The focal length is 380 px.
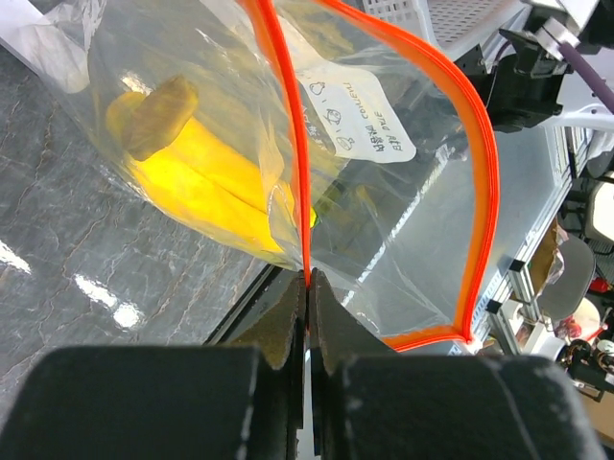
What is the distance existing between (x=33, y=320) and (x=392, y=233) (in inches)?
16.70

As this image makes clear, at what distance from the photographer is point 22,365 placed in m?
0.291

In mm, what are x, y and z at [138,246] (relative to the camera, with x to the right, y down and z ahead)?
(-151, 13, 326)

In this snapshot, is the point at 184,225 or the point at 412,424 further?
the point at 184,225

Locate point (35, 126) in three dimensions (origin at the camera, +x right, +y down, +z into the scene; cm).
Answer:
(-19.6, -7.5, 26.2)

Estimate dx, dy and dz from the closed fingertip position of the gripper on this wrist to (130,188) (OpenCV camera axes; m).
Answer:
(-0.149, -0.055, 0.161)

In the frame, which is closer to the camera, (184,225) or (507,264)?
(184,225)

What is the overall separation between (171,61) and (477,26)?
1.045 ft

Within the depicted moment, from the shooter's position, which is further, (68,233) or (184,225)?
(184,225)

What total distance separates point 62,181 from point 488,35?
0.433m

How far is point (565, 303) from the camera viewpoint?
50.96 inches

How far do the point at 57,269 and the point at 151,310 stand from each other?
0.284ft

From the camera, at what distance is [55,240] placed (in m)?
0.286

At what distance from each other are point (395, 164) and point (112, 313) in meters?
0.378

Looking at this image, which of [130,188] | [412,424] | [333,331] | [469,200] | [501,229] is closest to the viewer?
[412,424]

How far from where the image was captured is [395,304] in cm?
58.5

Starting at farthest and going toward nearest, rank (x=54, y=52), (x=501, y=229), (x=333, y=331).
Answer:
(x=501, y=229)
(x=54, y=52)
(x=333, y=331)

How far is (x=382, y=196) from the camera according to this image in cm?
51.0

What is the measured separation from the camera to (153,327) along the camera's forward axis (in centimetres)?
35.1

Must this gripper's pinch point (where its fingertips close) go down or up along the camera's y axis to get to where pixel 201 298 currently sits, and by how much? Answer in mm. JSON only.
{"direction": "down", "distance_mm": 48}

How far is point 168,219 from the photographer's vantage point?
1.104 ft

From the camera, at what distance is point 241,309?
409mm

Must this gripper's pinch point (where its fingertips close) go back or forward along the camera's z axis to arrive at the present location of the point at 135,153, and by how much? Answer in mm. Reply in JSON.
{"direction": "forward", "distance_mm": 126}

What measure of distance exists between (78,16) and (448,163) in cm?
50.2

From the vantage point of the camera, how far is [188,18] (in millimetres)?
283

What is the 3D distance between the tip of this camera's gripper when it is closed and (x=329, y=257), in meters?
0.327

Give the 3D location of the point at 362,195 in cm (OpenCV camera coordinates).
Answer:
(6.4, -4.6, 48.5)
